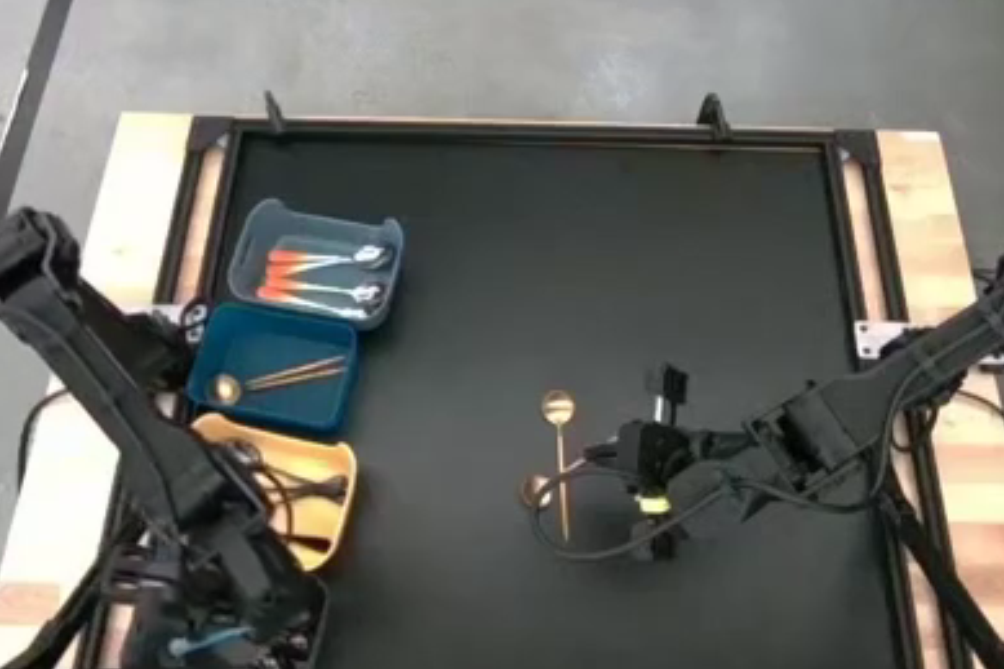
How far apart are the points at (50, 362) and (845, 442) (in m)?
0.63
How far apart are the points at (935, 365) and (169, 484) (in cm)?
61.1
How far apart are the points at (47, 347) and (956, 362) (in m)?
0.71
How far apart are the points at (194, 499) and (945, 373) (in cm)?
60.0
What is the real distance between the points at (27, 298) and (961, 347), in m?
0.73
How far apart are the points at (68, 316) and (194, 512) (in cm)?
18.3
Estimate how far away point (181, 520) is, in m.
0.65
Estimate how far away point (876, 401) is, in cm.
65.7
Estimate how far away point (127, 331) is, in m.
0.86
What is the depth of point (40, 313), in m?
0.64
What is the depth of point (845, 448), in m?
0.65
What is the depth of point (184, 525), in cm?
65.1
